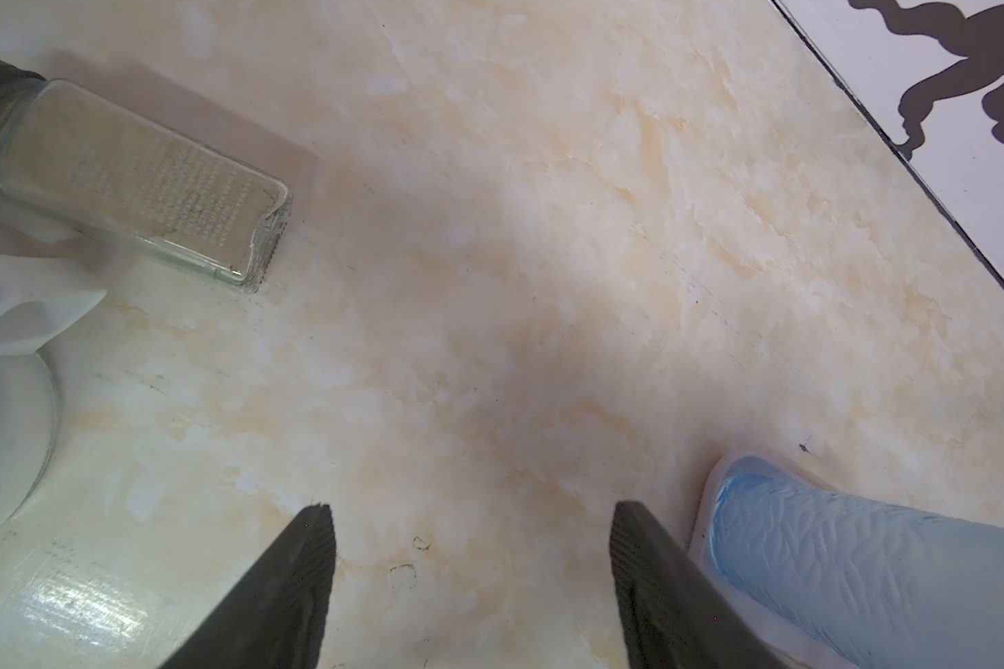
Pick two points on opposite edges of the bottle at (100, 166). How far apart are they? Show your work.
True size ≈ 4.2 cm
Opposite edges: (77, 228), (123, 108)
Size in pixels = √((123 - 77)² + (228 - 108)²) = 129 px
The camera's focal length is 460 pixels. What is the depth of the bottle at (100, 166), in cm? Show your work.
Distance from the camera = focal length × true size / size in pixels = 460 × 4.2 / 129 = 15.0 cm
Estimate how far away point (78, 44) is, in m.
0.191
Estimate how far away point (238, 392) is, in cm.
20.1
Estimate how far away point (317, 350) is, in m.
0.215
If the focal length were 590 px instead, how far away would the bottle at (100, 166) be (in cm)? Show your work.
Distance from the camera = focal length × true size / size in pixels = 590 × 4.2 / 129 = 19.2 cm
